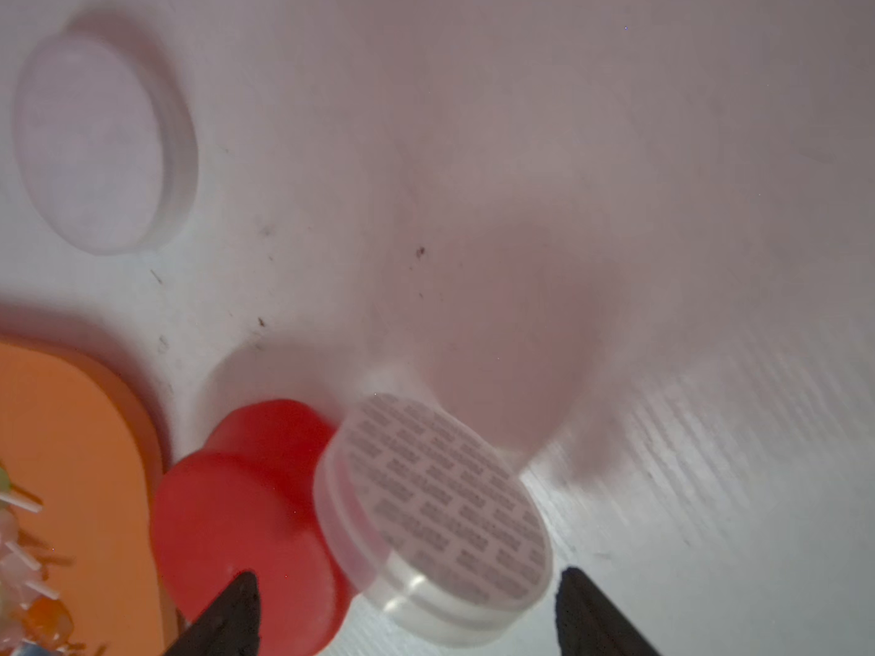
Operator: relative position of the white lid at x=101, y=123 wrt fingertips in gripper coords
Answer in a sentence.
Robot: It needs 3.5 inches left, 3.6 inches up and 2.7 inches forward.
